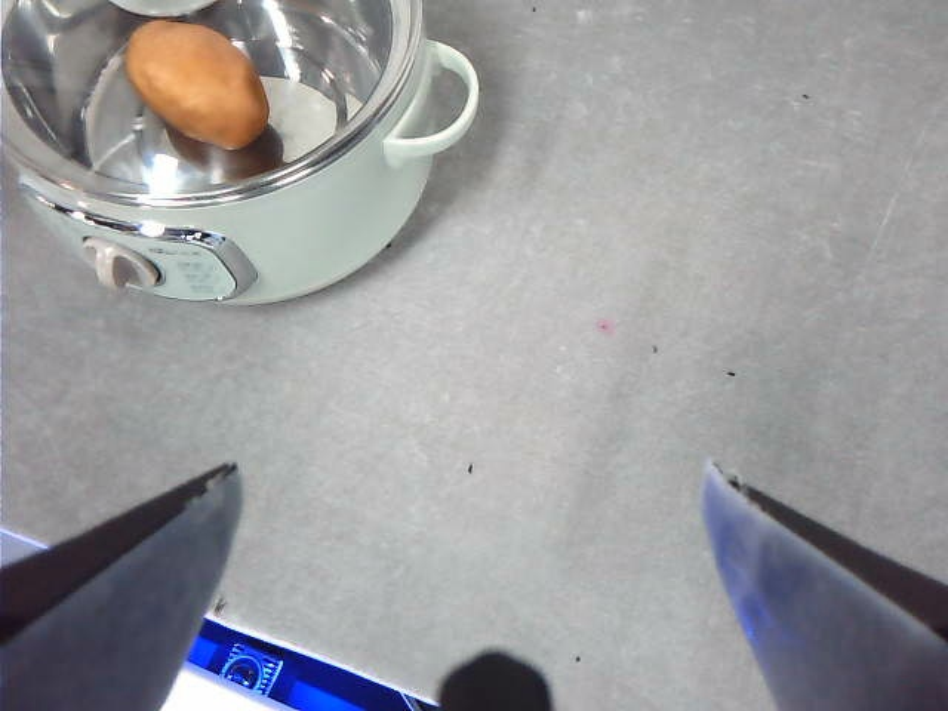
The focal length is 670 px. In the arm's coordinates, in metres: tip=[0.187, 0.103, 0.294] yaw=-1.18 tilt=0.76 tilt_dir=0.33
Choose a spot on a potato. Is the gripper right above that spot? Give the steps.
Potato: at (194, 83)
Going straight down, the gripper lands at: (449, 576)
Gap right in the image ≈ -0.152 m
Gap up in the image ≈ 0.252 m
Image right, in the arm's axes = (cos(yaw), sin(yaw)) = (cos(-1.18), sin(-1.18)) = (0.381, -0.925)
Image up, in the arm's axes = (-sin(yaw), cos(yaw)) = (0.925, 0.381)
Move = gap right × image right + gap up × image up = -0.152 × (0.381, -0.925) + 0.252 × (0.925, 0.381) = (0.175, 0.237) m
Target = tip + move = (0.187, 0.103) + (0.175, 0.237) = (0.362, 0.340) m
Length of the move = √(0.175² + 0.237²) = 0.295 m
Lined up (within 0.02 m)? 0.295 ≥ 0.02, so no
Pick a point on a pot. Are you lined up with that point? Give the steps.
Pot: at (298, 222)
Going straight down, the gripper lands at: (449, 576)
Gap right in the image ≈ -0.088 m
Gap up in the image ≈ 0.169 m
Image right, in the arm's axes = (cos(yaw), sin(yaw)) = (cos(-1.18), sin(-1.18)) = (0.381, -0.925)
Image up, in the arm's axes = (-sin(yaw), cos(yaw)) = (0.925, 0.381)
Move = gap right × image right + gap up × image up = -0.088 × (0.381, -0.925) + 0.169 × (0.925, 0.381) = (0.123, 0.146) m
Target = tip + move = (0.187, 0.103) + (0.123, 0.146) = (0.310, 0.249) m
Length of the move = √(0.123² + 0.146²) = 0.191 m
Lined up (within 0.02 m)? 0.191 ≥ 0.02, so no
